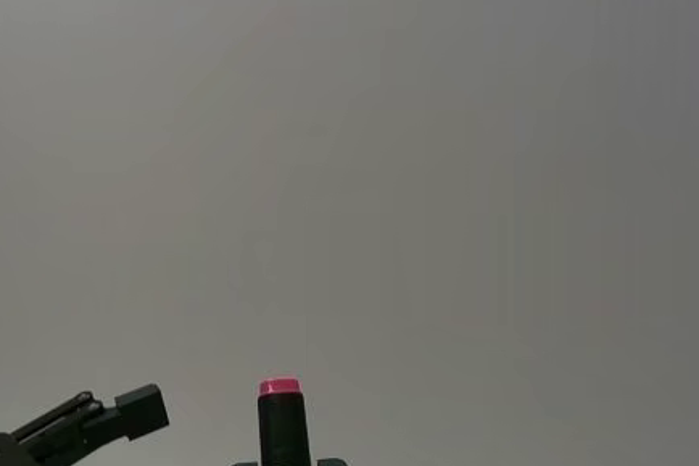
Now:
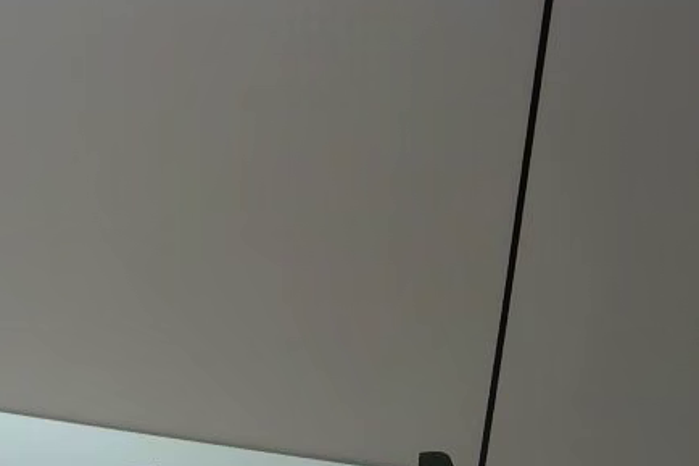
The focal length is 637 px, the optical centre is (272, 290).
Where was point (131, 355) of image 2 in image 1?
out of view
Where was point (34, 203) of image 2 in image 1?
[380, 307]
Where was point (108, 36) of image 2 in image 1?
[470, 109]
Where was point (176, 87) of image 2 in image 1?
[562, 156]
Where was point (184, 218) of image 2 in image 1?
[575, 315]
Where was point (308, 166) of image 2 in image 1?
out of view
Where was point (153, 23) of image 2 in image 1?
[529, 84]
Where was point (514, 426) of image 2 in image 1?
out of view
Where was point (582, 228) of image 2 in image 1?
out of view
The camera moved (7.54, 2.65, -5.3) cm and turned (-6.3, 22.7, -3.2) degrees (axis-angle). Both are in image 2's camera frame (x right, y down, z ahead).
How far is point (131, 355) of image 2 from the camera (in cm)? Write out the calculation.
Match in image 1: out of view, so can't triangulate
Depth by eye ≈ 45.9 cm
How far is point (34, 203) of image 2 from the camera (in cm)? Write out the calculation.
Match in image 1: (380, 307)
Lens distortion: small
Without the rotation = (380, 307) rotated by (6.3, -22.7, 3.2) degrees = (125, 235)
Parallax in x = 125 − 34 = 91 px
Pixels from centre = 125 − 272 = -147 px
Depth = (focal length × move right − pixels from centre × move ahead) / parallax = (637 × 7.54 − (-147) × (-5.3)) / 91 = (4802.98 − 779.1) / 91 = 4023.88 / 91 = 44.2 cm
